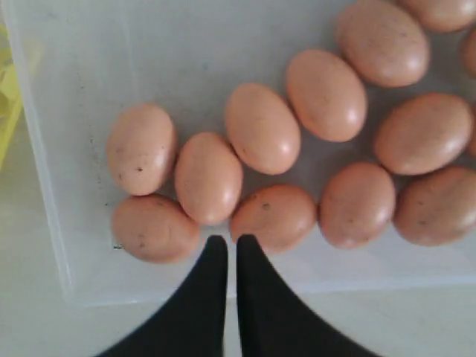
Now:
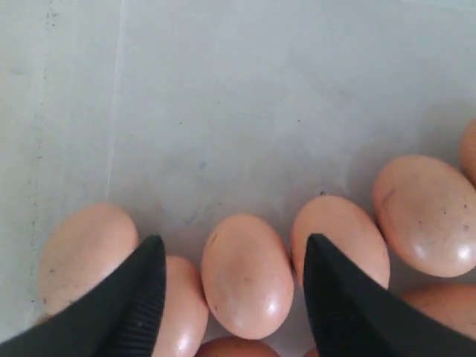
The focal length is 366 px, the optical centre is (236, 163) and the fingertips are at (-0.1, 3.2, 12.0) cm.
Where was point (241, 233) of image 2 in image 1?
[248, 93]
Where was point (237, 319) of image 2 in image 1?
[262, 160]
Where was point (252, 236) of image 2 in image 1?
[257, 93]
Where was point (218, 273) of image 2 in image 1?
[239, 128]
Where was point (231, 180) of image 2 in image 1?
[231, 72]
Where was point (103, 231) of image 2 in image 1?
[147, 118]
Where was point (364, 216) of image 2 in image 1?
[335, 56]
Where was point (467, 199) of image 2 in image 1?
[395, 15]
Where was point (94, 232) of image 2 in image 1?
[141, 119]
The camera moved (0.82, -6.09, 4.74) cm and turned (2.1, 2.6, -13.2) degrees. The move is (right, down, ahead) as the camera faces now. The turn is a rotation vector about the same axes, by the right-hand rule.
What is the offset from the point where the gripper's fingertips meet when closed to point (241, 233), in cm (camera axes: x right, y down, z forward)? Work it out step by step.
In image 1: (248, 93)
Lens distortion: small
Without the rotation = (248, 93) rotated by (-2.1, -2.6, 13.2) degrees = (246, 109)
Parallax in y = 109 - 233 = -124 px
Pixels from centre = 109 - 163 = -54 px
Depth = (focal length * move down - pixels from centre * move ahead) / parallax = (366 * (-6.09) - (-54) * 4.74) / (-124) = (-2228.94 - (-255.96)) / (-124) = -1972.98 / (-124) = 15.9 cm
Right of the camera = (x - centre x) * depth / focal length = (241 - 236) * 15.9 / 366 = 0.2 cm
Down from the camera = (y - centre y) * depth / focal length = (233 - 163) * 15.9 / 366 = 3.0 cm
From the fingertips = (right, down, depth) - fingertips = (0.2, 3.0, 15.9) - (-0.1, 3.2, 12.0) = (0.3, -0.2, 3.9) cm
Is that point where the fingertips would close? no
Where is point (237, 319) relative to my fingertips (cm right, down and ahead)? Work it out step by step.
In image 1: (262, 160)
Lens distortion: small
Without the rotation = (262, 160) rotated by (-2.1, -2.6, 13.2) degrees = (244, 177)
Parallax in y = 177 - 319 = -142 px
Pixels from centre = 177 - 163 = 14 px
Depth = (focal length * move down - pixels from centre * move ahead) / parallax = (366 * (-6.09) - 14 * 4.74) / (-142) = (-2228.94 - 66.36) / (-142) = -2295.3 / (-142) = 16.2 cm
Right of the camera = (x - centre x) * depth / focal length = (237 - 236) * 16.2 / 366 = 0.0 cm
Down from the camera = (y - centre y) * depth / focal length = (319 - 163) * 16.2 / 366 = 6.9 cm
From the fingertips = (right, down, depth) - fingertips = (0.0, 6.9, 16.2) - (-0.1, 3.2, 12.0) = (0.1, 3.7, 4.2) cm
Is that point where the fingertips would close? no
